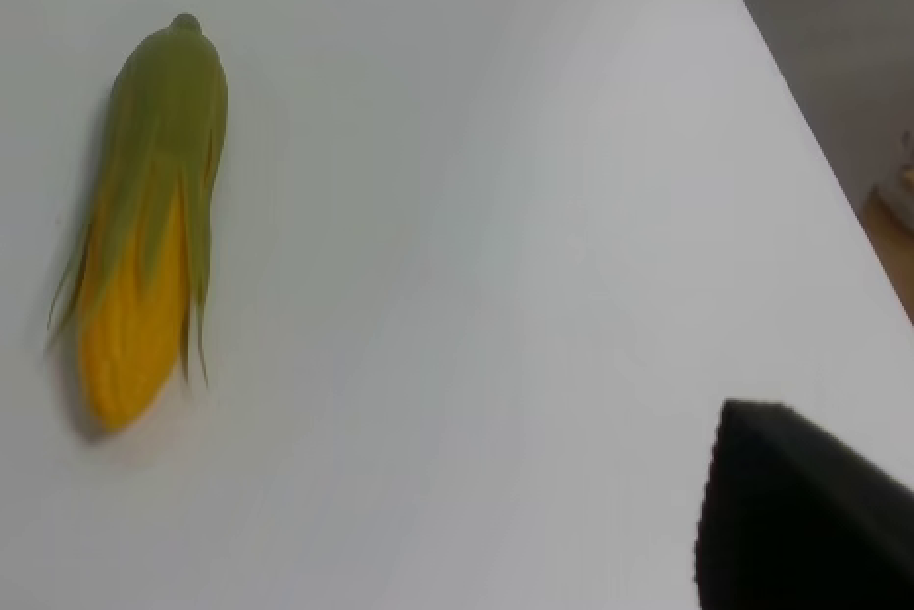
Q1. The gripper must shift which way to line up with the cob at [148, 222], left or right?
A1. Left

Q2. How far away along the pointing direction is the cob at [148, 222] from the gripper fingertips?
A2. 11.6 in

